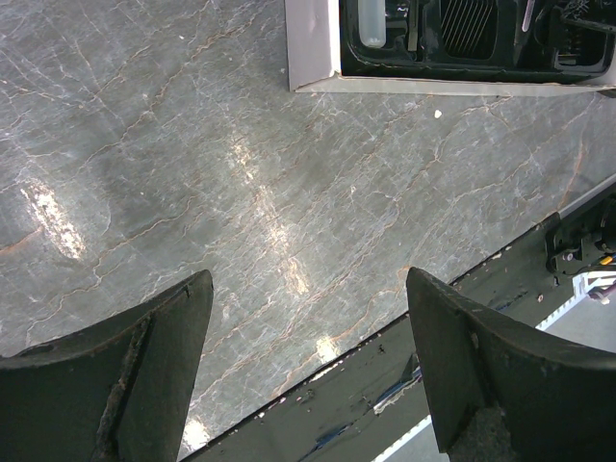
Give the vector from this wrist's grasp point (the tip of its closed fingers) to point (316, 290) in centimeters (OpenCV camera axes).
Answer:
(0.4, 2.5, 13.7)

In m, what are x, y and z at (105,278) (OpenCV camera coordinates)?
(-0.123, 0.027, 0.221)

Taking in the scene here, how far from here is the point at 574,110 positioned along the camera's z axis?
382mm

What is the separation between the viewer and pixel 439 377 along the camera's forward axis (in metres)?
0.112

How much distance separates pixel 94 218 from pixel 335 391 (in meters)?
0.223

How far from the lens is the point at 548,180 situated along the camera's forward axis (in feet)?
1.262

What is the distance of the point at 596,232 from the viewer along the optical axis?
16.37 inches

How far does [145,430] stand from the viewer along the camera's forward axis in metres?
0.090

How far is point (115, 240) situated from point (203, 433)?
0.501ft

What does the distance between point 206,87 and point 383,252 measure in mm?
180

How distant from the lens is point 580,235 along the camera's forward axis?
0.409 metres

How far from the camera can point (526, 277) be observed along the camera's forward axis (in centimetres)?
39.6

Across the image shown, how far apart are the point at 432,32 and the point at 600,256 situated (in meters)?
0.369

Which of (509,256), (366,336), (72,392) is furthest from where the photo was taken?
(509,256)

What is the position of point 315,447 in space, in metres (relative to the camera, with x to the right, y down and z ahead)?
(0.002, 0.179, 0.312)

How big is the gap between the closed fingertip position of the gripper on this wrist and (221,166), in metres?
0.121

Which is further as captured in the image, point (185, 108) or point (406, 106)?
point (406, 106)

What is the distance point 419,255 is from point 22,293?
0.279m

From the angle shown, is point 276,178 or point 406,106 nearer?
point 276,178

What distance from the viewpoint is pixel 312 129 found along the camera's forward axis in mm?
260

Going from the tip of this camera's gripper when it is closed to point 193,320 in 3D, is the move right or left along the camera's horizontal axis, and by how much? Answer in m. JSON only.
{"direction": "left", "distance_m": 0.038}

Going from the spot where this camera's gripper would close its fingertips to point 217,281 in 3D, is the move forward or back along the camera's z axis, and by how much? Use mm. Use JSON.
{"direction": "forward", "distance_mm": 102}

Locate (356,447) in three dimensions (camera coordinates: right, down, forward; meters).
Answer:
(0.038, 0.190, 0.332)

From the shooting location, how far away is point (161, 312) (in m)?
0.100

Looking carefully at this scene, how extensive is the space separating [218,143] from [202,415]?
188 mm

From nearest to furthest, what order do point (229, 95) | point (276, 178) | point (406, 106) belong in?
point (229, 95) → point (276, 178) → point (406, 106)

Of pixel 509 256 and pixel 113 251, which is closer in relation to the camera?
pixel 113 251
